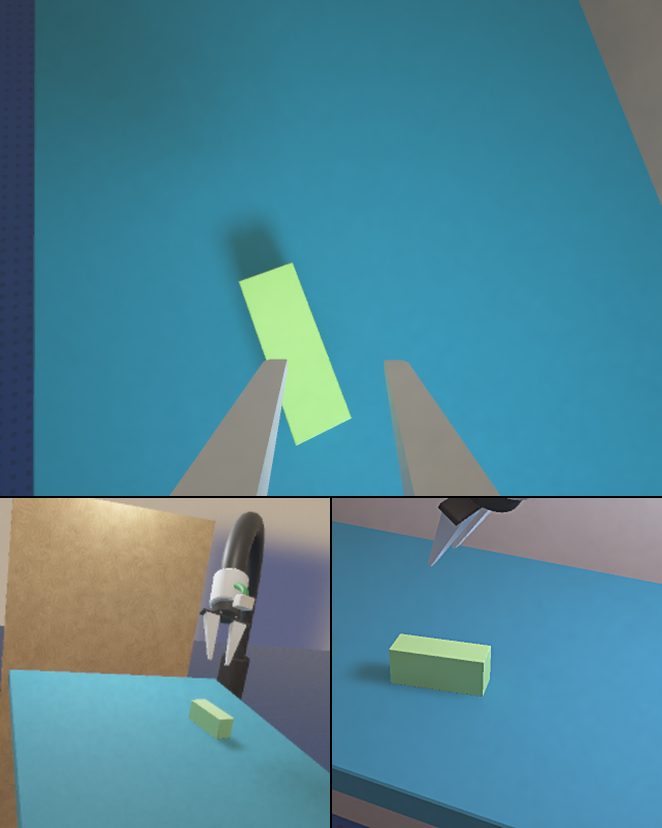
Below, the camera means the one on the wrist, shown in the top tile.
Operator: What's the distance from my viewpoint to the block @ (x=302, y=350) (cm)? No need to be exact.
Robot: Depth: 20 centimetres.
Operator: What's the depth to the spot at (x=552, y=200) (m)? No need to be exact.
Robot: It's 0.31 metres away.
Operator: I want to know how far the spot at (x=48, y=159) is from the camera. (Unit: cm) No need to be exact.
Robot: The camera is 24 centimetres from the spot at (x=48, y=159).
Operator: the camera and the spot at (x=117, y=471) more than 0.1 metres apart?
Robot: yes
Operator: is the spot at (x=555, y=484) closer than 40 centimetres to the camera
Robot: yes
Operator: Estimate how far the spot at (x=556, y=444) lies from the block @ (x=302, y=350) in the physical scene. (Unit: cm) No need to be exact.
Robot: approx 22 centimetres
